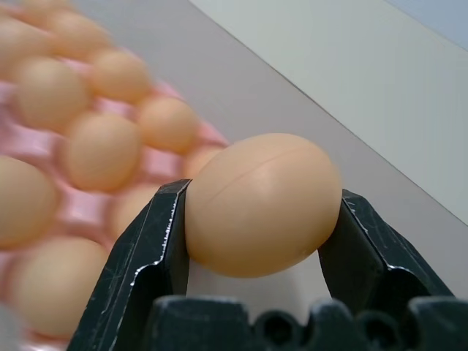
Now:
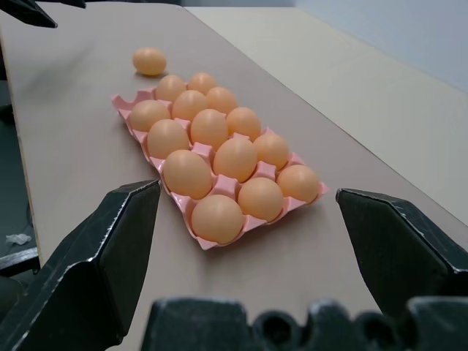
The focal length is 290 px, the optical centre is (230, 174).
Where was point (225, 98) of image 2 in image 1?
[85, 35]
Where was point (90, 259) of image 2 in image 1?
on the gripper
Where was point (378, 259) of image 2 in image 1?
on the gripper
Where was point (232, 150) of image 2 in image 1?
[88, 139]
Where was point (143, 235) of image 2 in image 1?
on the gripper
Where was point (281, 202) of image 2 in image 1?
hidden
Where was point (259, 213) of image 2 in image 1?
hidden
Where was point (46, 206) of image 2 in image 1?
out of view
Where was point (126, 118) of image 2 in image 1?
out of view
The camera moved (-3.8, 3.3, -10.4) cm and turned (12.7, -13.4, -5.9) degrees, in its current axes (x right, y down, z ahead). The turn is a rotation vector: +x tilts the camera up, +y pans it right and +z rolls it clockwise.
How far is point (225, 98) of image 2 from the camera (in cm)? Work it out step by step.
In image 1: (85, 35)
Lens distortion: small
Without the rotation = (85, 35) rotated by (-12.7, 13.4, 5.9) degrees = (179, 106)
Disparity in x = 179 - 225 = -46 px
Pixels from centre = 179 - 230 = -51 px
Depth = (focal length × move right - pixels from centre × move ahead) / disparity = (290 × (-3.8) - (-51) × (-10.4)) / (-46) = (-1102 - 530.4) / (-46) = -1632.4 / (-46) = 35.5 cm
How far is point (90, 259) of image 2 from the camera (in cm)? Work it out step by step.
In image 1: it moves with the camera, so can't triangulate
Estimated depth ≈ 5.6 cm
